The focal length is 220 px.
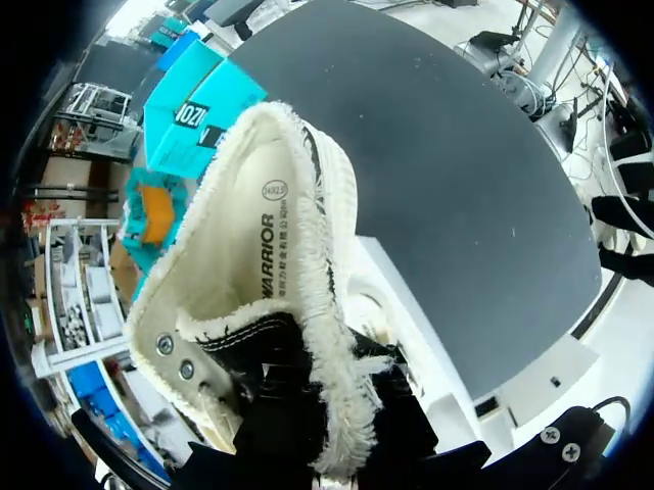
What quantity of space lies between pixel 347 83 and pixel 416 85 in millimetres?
134

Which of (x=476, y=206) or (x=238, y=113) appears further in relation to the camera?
(x=238, y=113)

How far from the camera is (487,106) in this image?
25.2cm

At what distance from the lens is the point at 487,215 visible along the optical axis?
0.902 ft

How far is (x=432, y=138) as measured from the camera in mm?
295

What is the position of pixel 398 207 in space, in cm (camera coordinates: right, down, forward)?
(10.1, -6.8, 32.2)

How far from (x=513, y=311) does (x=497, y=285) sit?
6.5cm

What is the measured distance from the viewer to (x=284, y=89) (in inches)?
14.80

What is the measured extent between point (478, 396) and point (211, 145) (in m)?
0.788

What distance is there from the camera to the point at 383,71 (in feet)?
1.010

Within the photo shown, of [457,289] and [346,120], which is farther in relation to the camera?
[346,120]

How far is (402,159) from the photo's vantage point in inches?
12.39

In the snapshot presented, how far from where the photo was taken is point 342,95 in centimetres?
33.7

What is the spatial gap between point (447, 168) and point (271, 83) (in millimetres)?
438

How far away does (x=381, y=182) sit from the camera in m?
0.328

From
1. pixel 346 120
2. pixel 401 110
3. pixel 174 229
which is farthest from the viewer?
pixel 174 229

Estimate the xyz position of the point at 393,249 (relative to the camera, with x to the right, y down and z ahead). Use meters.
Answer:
(0.094, -0.003, 0.327)

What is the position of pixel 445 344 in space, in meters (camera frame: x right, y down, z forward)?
(0.186, 0.155, 0.302)

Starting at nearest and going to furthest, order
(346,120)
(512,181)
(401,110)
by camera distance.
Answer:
1. (512,181)
2. (401,110)
3. (346,120)

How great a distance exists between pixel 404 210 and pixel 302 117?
26.6cm

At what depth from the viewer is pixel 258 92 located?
0.360 m

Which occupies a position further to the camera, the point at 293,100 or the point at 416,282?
the point at 293,100

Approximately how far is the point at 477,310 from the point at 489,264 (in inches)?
3.02
